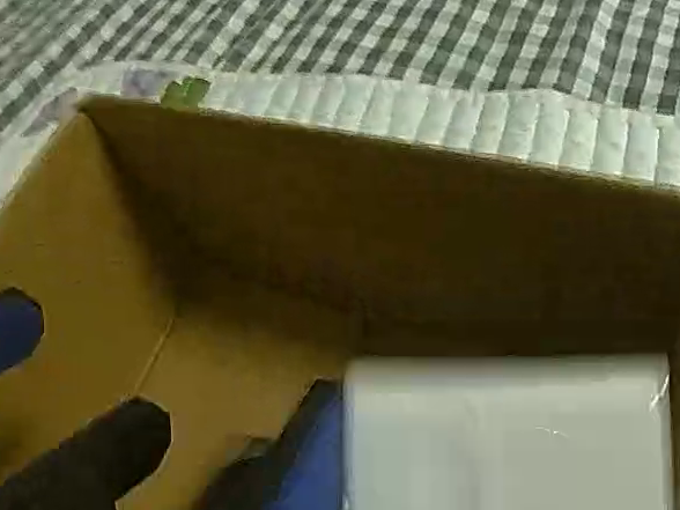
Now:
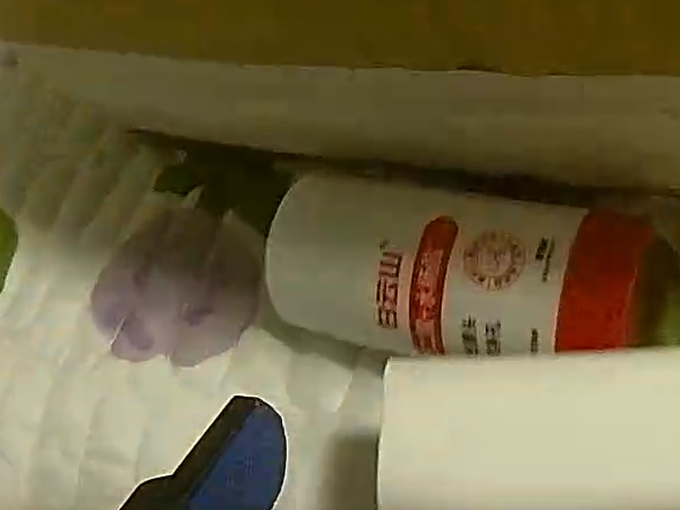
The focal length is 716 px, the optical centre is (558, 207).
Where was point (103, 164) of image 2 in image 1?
out of view
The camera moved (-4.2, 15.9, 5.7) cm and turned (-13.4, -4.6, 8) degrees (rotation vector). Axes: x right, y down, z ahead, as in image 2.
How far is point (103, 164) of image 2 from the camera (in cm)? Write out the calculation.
Match in image 1: out of view, so can't triangulate
Depth ≈ 17.2 cm
